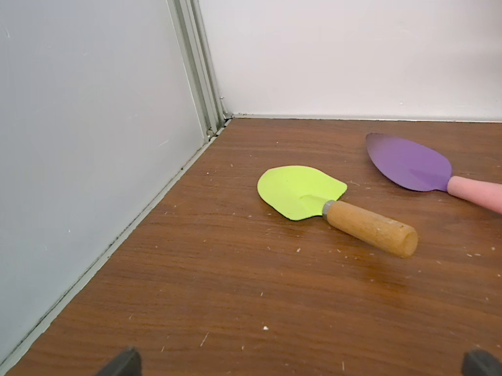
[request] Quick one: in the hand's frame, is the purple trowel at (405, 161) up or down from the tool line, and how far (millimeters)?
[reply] It's 65 mm down.
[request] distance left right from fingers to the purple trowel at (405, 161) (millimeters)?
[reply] Estimate: 118 mm right.
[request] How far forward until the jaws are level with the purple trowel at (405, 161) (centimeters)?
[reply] Approx. 26.2 cm.
